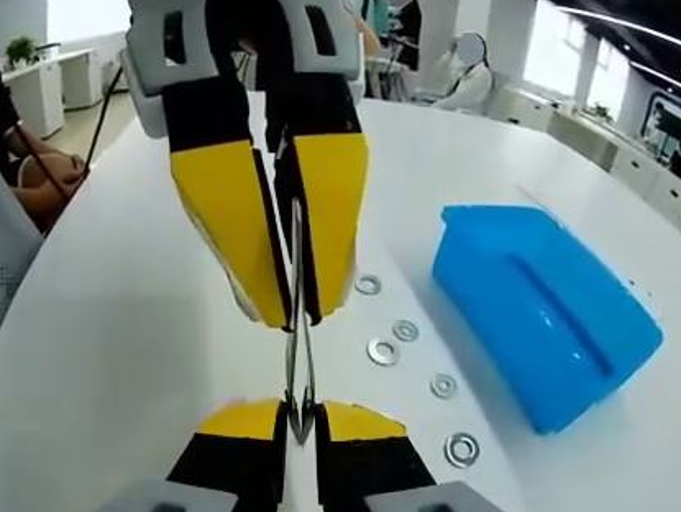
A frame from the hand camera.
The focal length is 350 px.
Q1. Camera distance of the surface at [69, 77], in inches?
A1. roughly 100.2 in

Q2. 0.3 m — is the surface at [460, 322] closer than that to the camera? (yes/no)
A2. yes

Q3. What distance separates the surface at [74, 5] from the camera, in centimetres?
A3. roughly 240.7 cm

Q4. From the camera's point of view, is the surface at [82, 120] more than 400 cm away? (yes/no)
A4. no

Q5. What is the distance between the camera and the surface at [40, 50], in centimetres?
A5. roughly 219.9 cm

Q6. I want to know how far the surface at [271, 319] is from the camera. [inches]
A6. roughly 3.1 in

